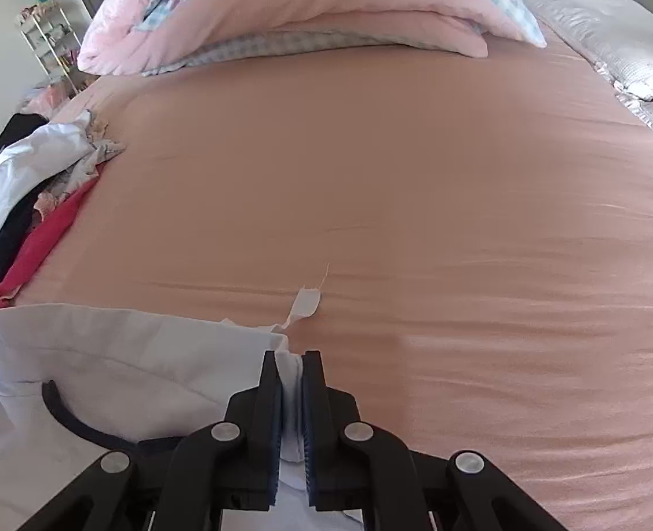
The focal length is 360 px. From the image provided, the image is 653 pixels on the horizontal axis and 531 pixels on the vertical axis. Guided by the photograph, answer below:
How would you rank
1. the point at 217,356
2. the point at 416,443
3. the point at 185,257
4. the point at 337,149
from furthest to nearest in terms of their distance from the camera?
the point at 337,149 → the point at 185,257 → the point at 416,443 → the point at 217,356

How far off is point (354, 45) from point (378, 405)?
600mm

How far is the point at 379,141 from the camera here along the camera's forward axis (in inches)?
14.27

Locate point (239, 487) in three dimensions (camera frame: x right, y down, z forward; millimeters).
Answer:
(-17, 46, 63)

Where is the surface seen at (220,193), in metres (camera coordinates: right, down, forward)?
(-0.112, -0.077, 0.363)

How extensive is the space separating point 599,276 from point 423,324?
0.150 m

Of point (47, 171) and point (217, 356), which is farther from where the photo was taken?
point (47, 171)

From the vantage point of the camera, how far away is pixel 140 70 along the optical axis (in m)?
0.613

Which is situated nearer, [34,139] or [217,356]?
[217,356]

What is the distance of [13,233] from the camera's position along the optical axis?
1.163ft

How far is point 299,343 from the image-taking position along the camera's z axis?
0.239 metres

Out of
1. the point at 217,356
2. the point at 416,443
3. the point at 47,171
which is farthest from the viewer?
the point at 47,171

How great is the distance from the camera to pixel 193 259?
311mm

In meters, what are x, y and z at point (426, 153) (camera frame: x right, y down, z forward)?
(0.101, -0.111, 0.336)

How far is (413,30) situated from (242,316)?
1.689ft

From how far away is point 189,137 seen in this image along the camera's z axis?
0.473m

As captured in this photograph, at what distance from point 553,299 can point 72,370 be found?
0.345 meters

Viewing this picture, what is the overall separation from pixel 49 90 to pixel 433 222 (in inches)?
93.35

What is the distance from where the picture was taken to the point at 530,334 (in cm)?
20.6

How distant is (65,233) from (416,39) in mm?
621

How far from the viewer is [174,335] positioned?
0.517ft

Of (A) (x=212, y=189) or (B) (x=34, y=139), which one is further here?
(B) (x=34, y=139)

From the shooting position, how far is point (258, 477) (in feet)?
0.215
